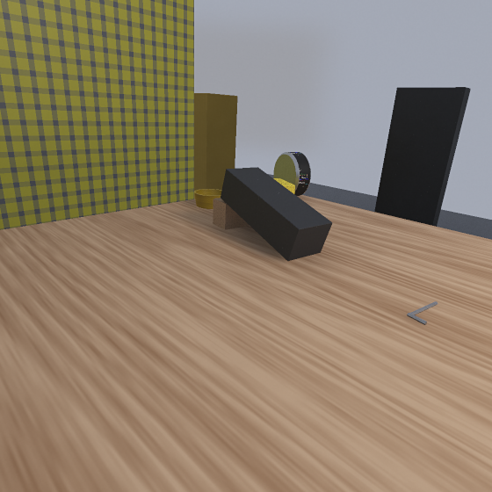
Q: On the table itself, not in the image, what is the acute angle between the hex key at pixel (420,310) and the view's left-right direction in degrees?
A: About 34 degrees.
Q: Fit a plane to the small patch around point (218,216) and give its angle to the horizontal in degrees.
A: About 90 degrees.
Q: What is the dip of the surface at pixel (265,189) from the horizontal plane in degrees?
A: About 16 degrees.
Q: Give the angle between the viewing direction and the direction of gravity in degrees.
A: About 69 degrees.
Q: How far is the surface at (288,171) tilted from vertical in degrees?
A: About 0 degrees.
